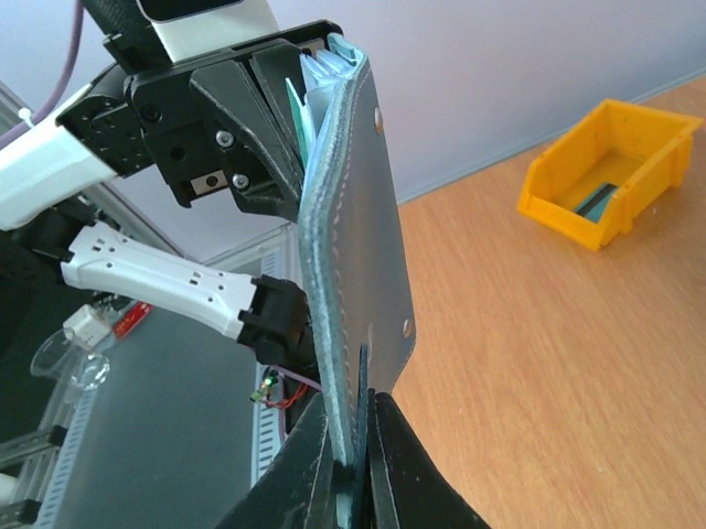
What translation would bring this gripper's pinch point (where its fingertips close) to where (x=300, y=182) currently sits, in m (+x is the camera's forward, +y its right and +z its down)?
(0.050, -0.017, -0.060)

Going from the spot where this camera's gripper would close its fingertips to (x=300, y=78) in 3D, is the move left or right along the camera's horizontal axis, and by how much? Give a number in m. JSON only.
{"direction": "left", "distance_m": 0.020}

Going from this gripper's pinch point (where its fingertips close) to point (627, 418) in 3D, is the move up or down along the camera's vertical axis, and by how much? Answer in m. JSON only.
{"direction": "down", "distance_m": 0.113}

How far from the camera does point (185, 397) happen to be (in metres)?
0.661

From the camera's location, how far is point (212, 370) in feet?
2.205

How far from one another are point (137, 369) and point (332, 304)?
0.793m

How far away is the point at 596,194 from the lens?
56.7cm

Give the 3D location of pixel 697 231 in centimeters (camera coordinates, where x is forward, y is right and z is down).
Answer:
(48.1, 39.0, -3.3)

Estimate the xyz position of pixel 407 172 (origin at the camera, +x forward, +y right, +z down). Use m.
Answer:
(0.770, 0.102, -0.158)

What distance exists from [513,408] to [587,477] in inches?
3.44

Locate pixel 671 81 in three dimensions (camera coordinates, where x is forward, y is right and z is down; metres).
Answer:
(0.688, 0.515, -0.290)

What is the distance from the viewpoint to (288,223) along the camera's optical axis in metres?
0.831

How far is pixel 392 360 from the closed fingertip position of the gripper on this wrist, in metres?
0.038

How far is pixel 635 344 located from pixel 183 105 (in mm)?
467

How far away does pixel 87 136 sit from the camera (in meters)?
0.293

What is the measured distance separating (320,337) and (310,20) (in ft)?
2.001

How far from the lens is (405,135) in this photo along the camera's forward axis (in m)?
0.719

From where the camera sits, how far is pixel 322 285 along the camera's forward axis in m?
0.072

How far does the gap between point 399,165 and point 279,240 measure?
0.257 meters

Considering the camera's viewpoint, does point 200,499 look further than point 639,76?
No

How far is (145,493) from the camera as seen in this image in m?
0.582

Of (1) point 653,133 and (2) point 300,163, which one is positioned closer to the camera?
(2) point 300,163

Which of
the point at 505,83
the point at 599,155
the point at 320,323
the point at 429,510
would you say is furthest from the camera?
the point at 505,83

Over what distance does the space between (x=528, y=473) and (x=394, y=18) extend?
57.6 cm

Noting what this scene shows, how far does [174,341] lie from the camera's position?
75.7 centimetres

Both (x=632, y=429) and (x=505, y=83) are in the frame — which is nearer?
(x=632, y=429)

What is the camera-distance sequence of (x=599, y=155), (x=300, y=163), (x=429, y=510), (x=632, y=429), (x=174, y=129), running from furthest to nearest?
1. (x=599, y=155)
2. (x=632, y=429)
3. (x=174, y=129)
4. (x=300, y=163)
5. (x=429, y=510)
